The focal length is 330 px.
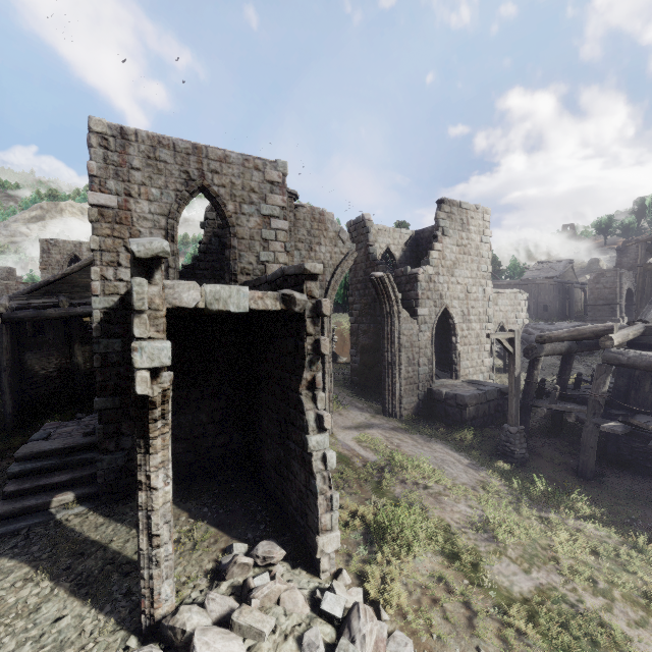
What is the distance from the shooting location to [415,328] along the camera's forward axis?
16.1 metres

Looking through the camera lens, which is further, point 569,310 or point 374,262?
point 569,310

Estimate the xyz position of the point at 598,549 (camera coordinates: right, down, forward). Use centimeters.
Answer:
(647, 531, 773)

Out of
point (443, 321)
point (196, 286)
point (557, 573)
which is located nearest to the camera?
point (196, 286)

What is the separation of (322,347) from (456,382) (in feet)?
41.8

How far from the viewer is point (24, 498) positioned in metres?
9.19

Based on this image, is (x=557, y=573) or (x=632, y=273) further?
(x=632, y=273)

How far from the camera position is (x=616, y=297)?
116 ft

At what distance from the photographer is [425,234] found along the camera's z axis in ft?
74.8

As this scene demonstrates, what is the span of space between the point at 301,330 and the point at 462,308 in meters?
13.2

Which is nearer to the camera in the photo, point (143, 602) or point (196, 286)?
point (196, 286)

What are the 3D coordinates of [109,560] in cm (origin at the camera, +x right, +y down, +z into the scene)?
(-491, 533, 739)

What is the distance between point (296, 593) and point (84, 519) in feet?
22.1

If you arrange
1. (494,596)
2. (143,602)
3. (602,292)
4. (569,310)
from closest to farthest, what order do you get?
1. (143,602)
2. (494,596)
3. (602,292)
4. (569,310)

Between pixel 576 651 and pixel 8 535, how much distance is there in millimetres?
12718

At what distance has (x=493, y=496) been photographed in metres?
9.65

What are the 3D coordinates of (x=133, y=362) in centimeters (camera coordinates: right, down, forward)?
(-268, 50, 455)

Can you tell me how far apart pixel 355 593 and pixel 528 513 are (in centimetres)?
561

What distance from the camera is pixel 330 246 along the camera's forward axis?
13562 mm

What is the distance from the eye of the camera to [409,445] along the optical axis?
498 inches

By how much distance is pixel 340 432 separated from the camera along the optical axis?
13547mm

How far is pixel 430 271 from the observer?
16453 millimetres

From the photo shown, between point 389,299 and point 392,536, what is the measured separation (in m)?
9.77
